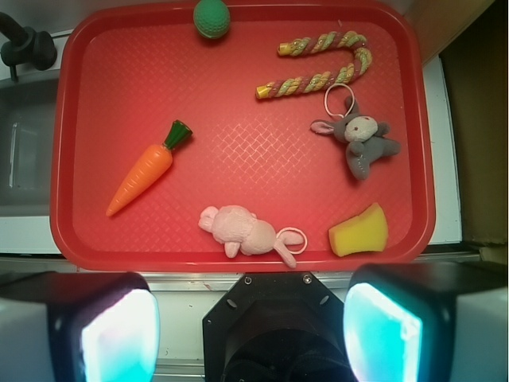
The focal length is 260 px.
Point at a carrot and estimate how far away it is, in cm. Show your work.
Position in the image: (142, 174)
Edges: (107, 216), (186, 125)
Apparent span = √((186 − 107)² + (216 − 125)²) = 121 px
Real span ≈ 14.0 cm
Depth = focal length × real span ÷ apparent span = 260 × 14.0 ÷ 121 = 30.1 cm
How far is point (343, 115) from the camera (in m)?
0.303
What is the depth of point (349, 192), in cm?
30.6
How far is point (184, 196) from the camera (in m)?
0.309
